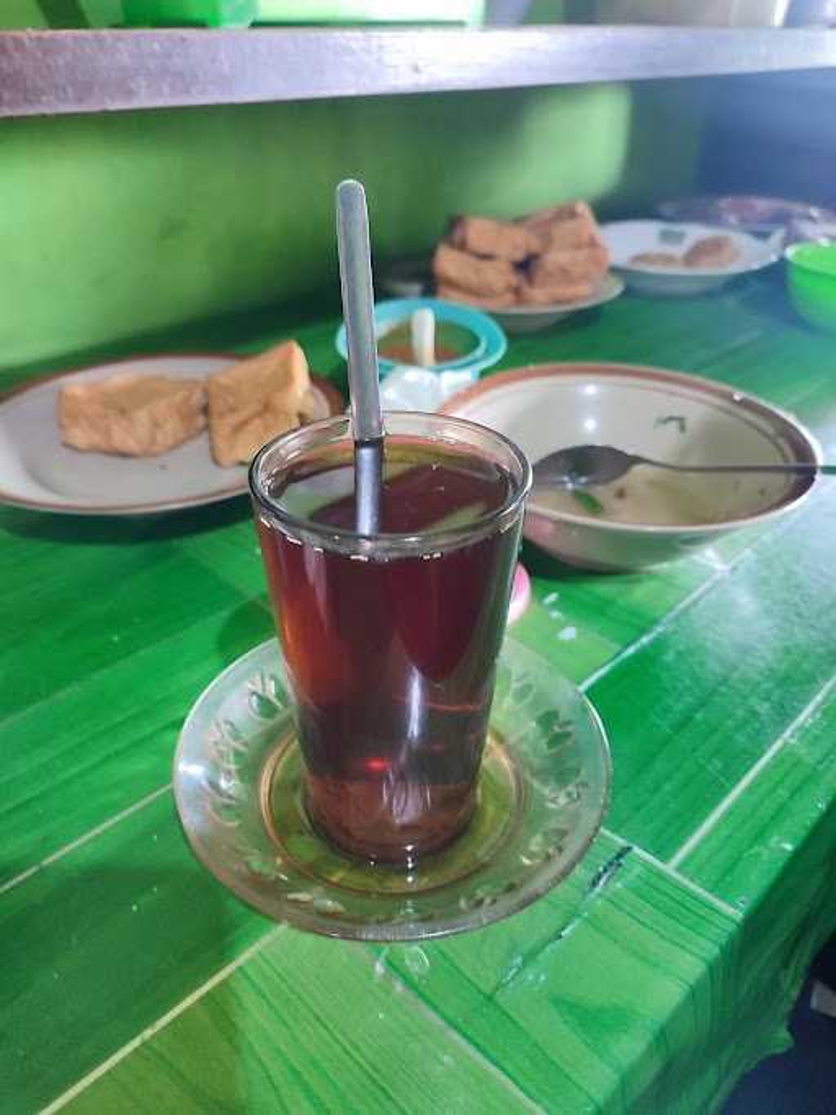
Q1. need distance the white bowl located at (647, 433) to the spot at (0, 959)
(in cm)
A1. Close to 42.5 centimetres.

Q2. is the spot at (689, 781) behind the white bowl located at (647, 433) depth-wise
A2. nope

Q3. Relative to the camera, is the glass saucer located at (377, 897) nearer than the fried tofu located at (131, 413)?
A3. yep

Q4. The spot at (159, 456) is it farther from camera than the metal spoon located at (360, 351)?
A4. yep

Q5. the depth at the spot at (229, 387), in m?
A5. Around 0.738 metres.

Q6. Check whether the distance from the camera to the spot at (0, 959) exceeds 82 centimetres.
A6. nope

